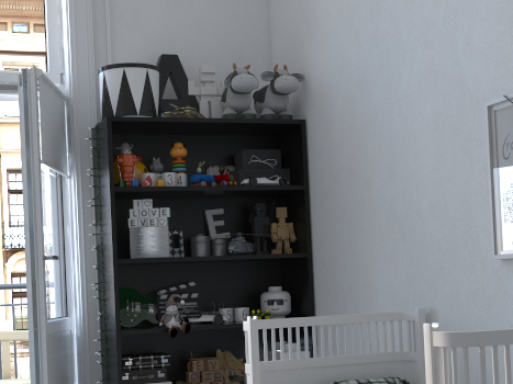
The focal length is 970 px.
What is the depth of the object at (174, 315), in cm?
417.9
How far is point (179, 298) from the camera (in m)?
4.437
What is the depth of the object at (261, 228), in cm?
454.3
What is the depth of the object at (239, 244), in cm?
444.8
